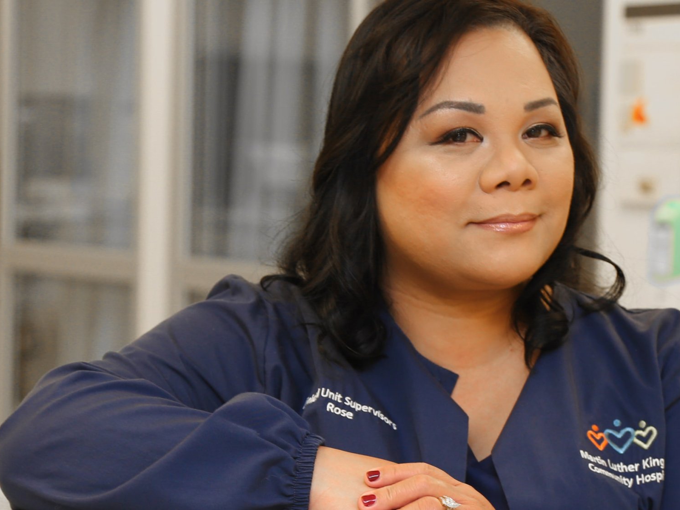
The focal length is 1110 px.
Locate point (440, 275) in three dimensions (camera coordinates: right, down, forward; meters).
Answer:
(0.11, 0.02, 1.17)

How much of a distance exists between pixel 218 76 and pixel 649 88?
1674 mm

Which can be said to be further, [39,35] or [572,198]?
[39,35]

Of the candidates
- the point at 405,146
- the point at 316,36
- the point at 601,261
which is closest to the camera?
the point at 405,146

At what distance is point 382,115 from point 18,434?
19.0 inches

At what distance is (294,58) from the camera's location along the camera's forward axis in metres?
3.69

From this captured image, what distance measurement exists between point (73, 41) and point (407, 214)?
3.36 m

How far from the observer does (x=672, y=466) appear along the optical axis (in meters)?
1.12

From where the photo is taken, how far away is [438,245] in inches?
44.7

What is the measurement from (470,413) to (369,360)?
0.12 metres

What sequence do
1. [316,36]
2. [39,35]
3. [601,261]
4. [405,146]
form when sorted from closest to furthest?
[405,146] → [601,261] → [316,36] → [39,35]

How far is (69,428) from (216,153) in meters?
2.91

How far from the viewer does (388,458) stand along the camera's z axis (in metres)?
1.12

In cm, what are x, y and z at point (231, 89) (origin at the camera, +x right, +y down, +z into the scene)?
(-37, -57, 383)

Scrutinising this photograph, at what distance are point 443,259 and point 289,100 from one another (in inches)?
104

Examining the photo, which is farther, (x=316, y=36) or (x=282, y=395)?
(x=316, y=36)

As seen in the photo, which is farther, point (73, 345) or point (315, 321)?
point (73, 345)

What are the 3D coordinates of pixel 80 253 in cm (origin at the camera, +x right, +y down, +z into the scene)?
(-97, -1, 418)

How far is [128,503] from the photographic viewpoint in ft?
3.16

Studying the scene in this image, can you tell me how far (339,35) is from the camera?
356 cm

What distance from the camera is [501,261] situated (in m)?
1.11

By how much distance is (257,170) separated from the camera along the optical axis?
12.6ft

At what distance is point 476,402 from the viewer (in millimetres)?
1181
